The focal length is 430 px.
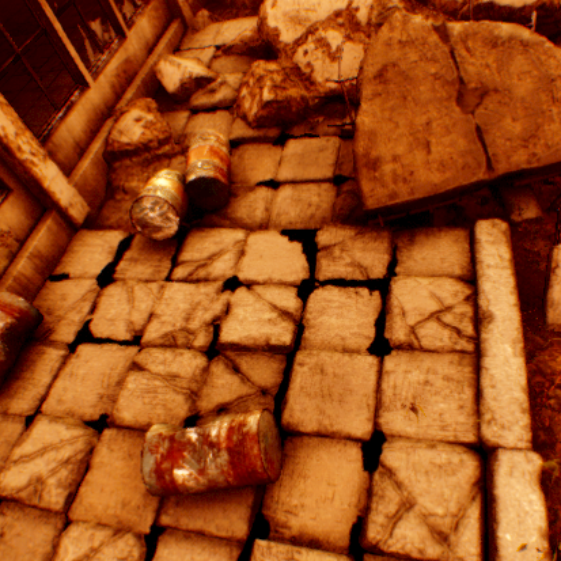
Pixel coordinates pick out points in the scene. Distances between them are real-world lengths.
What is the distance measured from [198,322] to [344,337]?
155 cm

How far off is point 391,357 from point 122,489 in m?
2.60

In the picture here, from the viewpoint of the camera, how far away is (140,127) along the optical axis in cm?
694

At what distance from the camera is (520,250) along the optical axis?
4.45 metres

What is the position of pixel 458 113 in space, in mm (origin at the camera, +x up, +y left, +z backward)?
(1674, -1832, -4555)

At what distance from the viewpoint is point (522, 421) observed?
10.2ft

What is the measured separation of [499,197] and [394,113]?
4.92 feet

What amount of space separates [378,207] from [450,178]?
76 centimetres

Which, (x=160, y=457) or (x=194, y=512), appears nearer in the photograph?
(x=160, y=457)

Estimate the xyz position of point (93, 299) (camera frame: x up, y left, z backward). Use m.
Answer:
(-0.26, 2.15, -5.22)

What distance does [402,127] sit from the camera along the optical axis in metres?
4.59

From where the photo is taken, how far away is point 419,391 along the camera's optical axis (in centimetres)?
353

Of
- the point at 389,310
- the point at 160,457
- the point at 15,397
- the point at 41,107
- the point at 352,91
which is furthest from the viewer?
the point at 41,107

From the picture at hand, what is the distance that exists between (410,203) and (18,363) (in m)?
4.48

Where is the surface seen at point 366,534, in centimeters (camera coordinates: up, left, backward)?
(-184, -62, -289)

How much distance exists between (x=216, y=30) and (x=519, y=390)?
323 inches

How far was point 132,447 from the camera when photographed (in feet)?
12.7

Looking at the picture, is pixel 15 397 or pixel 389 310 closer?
pixel 389 310

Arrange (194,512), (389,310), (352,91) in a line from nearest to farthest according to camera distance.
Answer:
(194,512) < (389,310) < (352,91)

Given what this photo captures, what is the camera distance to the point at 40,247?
5622mm

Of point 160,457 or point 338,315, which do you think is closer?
point 160,457

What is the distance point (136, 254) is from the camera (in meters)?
5.59

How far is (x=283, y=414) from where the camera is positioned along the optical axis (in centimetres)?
368
